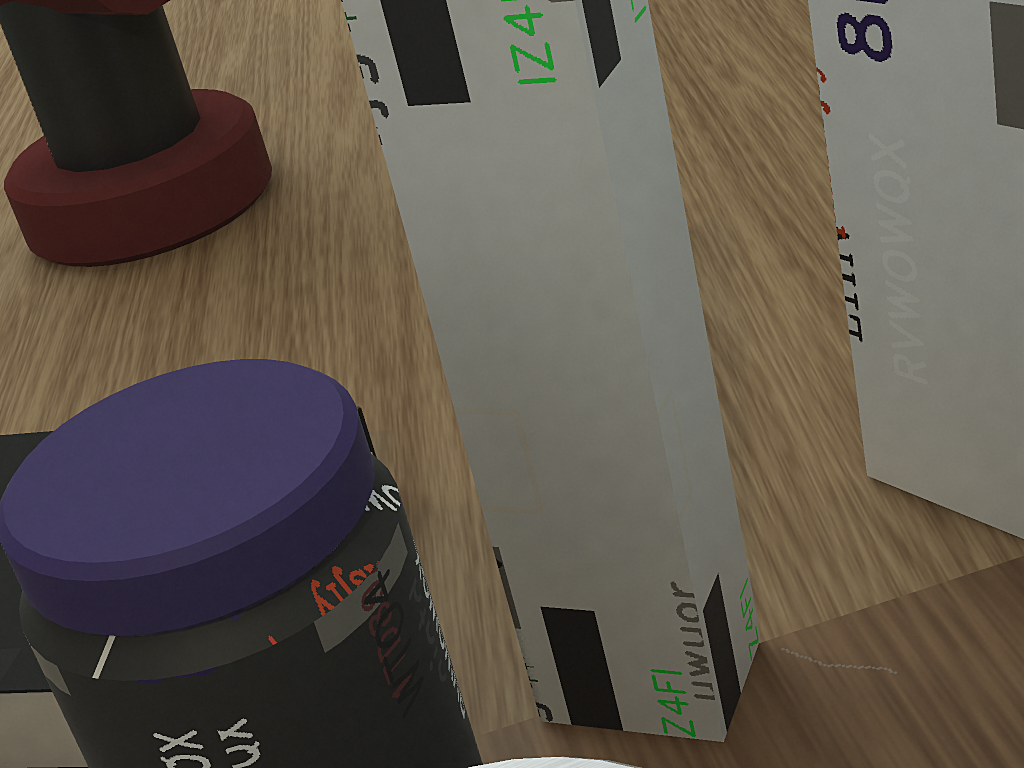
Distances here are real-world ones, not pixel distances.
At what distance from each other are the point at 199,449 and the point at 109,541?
25mm

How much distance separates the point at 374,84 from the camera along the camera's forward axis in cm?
30.3

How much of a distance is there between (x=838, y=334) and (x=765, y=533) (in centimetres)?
10.2

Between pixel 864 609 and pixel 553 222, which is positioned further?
pixel 864 609

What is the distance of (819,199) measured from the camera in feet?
1.942

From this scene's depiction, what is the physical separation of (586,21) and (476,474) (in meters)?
0.108

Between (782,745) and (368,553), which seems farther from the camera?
(782,745)

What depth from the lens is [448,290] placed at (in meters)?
0.324

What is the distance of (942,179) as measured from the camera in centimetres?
36.8

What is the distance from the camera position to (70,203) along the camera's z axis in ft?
2.180

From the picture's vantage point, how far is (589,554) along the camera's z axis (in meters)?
0.351

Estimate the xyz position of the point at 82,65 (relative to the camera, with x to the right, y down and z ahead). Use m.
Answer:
(-0.175, -0.130, 0.657)

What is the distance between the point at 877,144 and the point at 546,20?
124mm

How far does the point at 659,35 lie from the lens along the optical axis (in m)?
0.776

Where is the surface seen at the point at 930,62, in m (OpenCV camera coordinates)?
(0.092, -0.071, 0.354)

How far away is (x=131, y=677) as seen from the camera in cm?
25.4

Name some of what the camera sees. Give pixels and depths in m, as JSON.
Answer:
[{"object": "jar", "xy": [230, 581], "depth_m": 0.249}]

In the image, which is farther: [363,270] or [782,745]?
[363,270]
